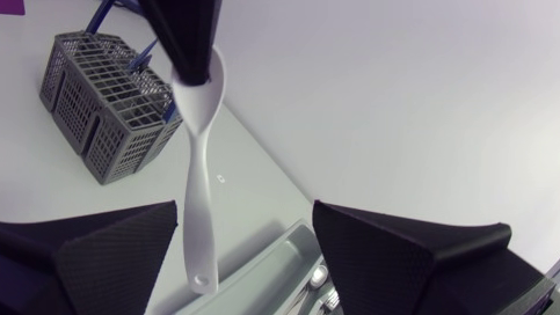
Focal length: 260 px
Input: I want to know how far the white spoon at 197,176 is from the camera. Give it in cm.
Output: 11.5 centimeters
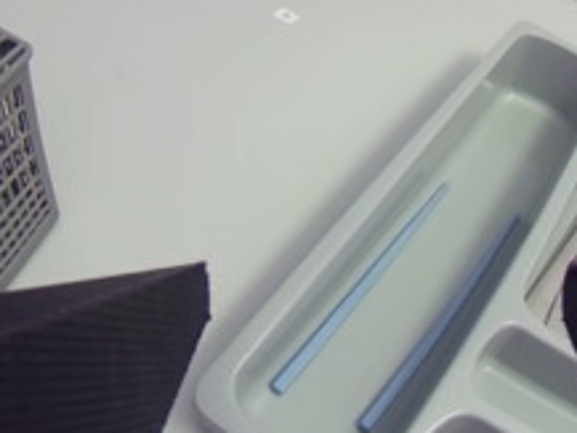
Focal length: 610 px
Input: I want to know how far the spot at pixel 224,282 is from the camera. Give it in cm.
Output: 32.0 centimeters
